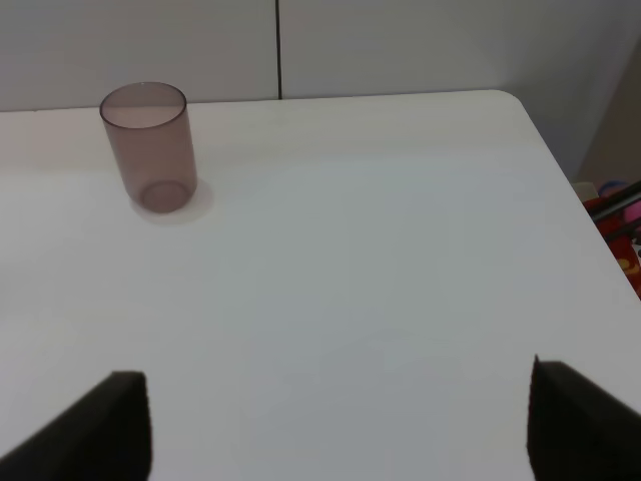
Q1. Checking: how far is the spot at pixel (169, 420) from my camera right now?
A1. That's 40.6 cm.

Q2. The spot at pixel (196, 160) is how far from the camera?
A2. The depth is 61.1 cm.

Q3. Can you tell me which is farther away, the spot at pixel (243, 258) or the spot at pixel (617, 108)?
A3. The spot at pixel (617, 108) is more distant.

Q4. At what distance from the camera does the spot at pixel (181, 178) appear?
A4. 54.8 cm from the camera.

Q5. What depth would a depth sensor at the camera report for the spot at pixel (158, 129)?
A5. The depth is 50.2 cm.

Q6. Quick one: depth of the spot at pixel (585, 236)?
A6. 54.6 cm.

